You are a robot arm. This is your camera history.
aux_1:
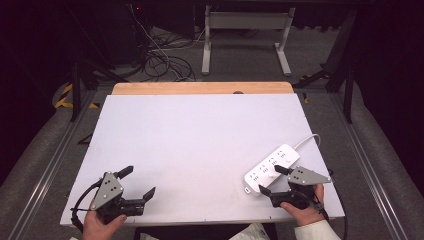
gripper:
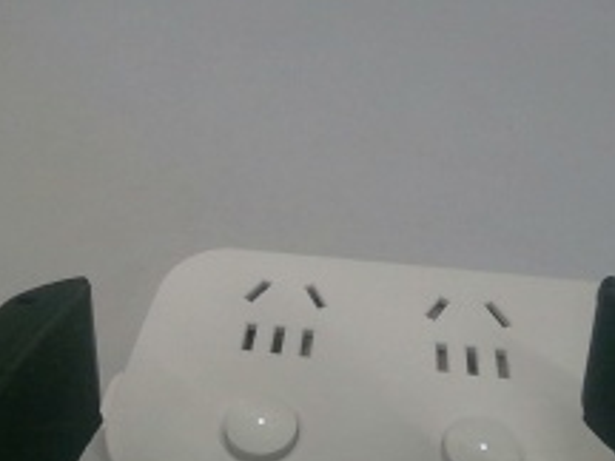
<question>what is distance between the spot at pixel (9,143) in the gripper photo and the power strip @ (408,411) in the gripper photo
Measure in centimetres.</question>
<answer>20</answer>
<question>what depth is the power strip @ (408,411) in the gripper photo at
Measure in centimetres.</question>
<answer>12</answer>
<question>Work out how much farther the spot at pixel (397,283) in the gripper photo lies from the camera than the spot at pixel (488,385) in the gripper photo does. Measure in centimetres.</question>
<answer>2</answer>
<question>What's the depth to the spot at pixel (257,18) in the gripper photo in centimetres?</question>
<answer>34</answer>
